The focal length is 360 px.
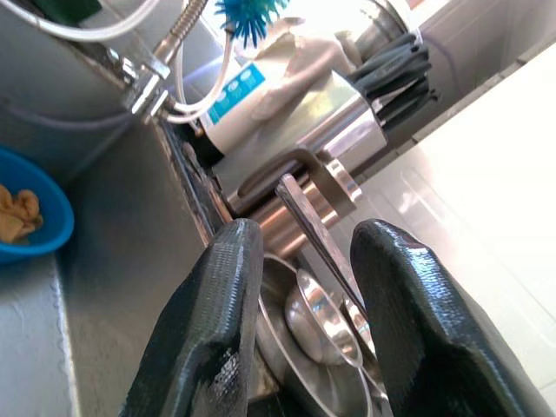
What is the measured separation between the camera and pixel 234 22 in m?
0.347

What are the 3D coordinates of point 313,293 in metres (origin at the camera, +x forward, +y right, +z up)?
(0.454, 0.043, -0.115)

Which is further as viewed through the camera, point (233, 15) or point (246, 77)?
point (246, 77)

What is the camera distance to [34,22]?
351mm

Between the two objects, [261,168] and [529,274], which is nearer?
[261,168]

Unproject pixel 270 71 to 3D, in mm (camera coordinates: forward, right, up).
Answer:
(518, -16, 204)

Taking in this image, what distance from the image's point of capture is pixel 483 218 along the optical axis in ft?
2.103

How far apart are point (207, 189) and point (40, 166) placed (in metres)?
0.245

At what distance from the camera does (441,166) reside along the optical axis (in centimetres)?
70.7

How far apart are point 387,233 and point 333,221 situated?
1.225ft

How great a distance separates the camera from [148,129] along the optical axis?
0.475m

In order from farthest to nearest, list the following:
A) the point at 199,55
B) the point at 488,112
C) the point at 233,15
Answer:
the point at 488,112 → the point at 199,55 → the point at 233,15

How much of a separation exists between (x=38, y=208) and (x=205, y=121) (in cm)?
26.1

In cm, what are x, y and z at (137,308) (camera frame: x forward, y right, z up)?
(38.3, -16.1, -11.5)

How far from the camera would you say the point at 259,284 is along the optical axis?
0.089 m

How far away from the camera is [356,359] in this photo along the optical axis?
401mm

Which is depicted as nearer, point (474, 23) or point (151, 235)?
point (151, 235)

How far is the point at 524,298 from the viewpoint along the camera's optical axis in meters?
0.574

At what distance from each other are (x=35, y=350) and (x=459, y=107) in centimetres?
84.1

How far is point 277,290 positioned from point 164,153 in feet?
0.753

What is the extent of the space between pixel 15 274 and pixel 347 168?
454 millimetres

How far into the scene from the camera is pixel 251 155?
489mm

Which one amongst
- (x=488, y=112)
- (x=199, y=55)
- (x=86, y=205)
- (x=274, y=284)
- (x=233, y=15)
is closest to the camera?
(x=233, y=15)
